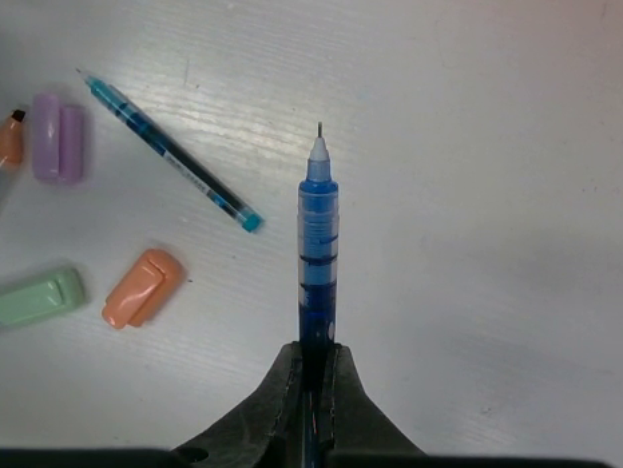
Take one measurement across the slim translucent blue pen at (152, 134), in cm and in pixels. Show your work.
True size ≈ 12.4 cm
Endpoints: (79, 70), (257, 226)
Apparent size = √((257 - 79)² + (226 - 70)²) = 237 px
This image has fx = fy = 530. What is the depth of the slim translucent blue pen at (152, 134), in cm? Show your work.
Distance = focal length × true size / apparent size = 530 × 12.4 / 237 = 27.7 cm
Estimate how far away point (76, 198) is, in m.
0.283
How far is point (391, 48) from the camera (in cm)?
25.8
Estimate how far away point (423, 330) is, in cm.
27.9
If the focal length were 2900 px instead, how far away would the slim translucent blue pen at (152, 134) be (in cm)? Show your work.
Distance = focal length × true size / apparent size = 2900 × 12.4 / 237 = 151.7 cm
